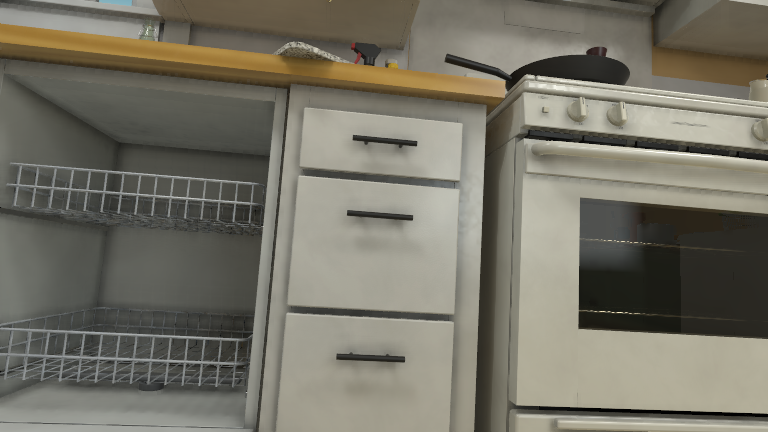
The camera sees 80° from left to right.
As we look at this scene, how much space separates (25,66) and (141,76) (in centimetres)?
23.0

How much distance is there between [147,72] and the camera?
3.222ft

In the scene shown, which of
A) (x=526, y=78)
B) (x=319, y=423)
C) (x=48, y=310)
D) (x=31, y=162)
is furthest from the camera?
(x=48, y=310)

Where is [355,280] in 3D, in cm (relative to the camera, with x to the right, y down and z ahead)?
(-5.9, 13.3, 94.0)

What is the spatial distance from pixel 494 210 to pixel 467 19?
3.108 ft

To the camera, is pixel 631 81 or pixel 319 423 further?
pixel 631 81

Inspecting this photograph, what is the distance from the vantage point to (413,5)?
1.376 metres

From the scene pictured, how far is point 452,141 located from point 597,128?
0.305 meters

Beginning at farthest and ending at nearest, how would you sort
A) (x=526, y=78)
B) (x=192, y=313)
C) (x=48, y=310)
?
1. (x=192, y=313)
2. (x=48, y=310)
3. (x=526, y=78)

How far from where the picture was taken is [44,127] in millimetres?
1088

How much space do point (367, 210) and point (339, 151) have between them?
0.139 m

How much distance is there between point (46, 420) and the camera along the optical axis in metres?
0.891

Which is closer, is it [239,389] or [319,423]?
[319,423]

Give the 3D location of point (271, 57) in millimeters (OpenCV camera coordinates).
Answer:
(-232, -327, 943)

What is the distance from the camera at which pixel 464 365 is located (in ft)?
3.163

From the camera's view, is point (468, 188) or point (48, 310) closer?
point (468, 188)

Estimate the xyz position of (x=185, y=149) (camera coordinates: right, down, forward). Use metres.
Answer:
(-0.645, -0.216, 1.484)

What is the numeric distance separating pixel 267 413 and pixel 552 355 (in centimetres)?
57.9

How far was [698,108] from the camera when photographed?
1.009m

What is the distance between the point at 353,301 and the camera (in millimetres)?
935

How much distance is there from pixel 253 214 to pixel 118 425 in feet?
2.391

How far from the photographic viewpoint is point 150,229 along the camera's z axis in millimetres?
1443

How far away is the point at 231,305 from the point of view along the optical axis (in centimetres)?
144.7
